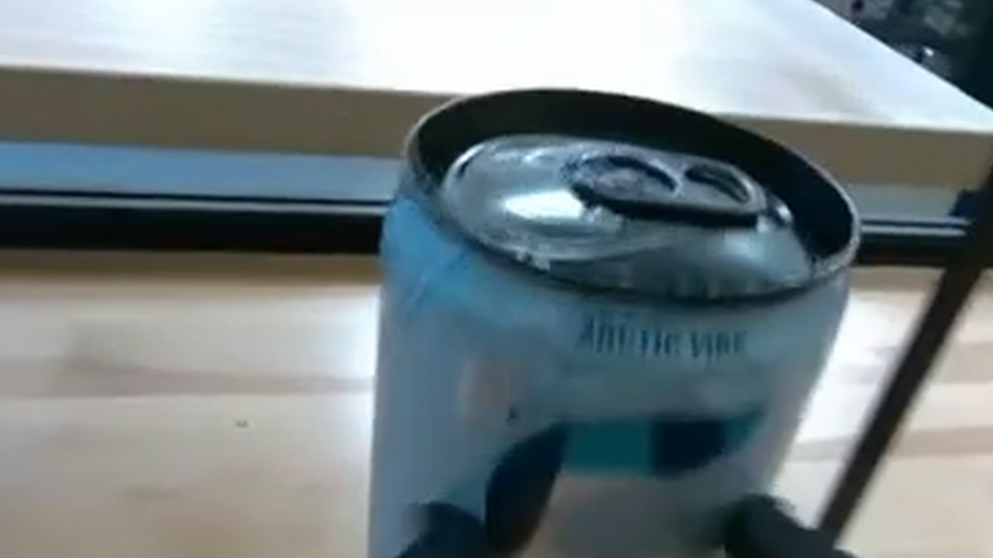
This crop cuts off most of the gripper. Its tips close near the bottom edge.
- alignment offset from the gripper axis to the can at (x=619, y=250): right 0.1 cm / up 3.8 cm
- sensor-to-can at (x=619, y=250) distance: 9.3 cm
